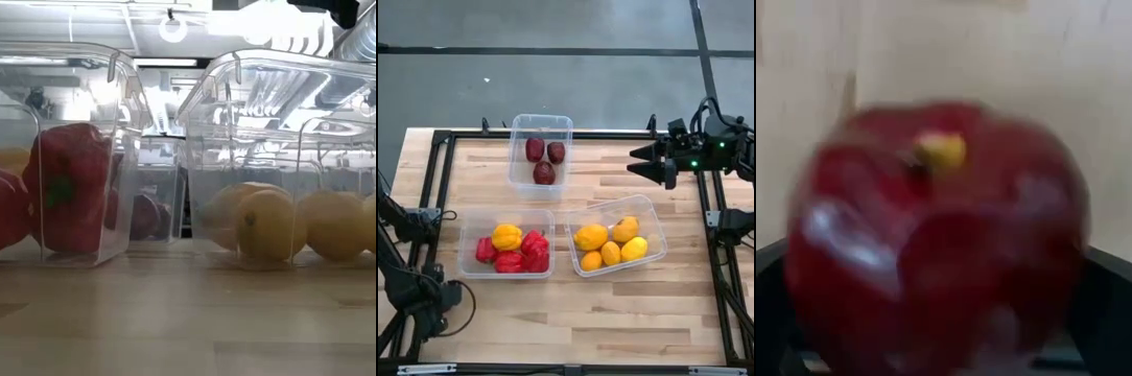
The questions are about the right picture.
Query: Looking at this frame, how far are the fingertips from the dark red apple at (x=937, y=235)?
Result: Around 0.047 m to the dark red apple at (x=937, y=235).
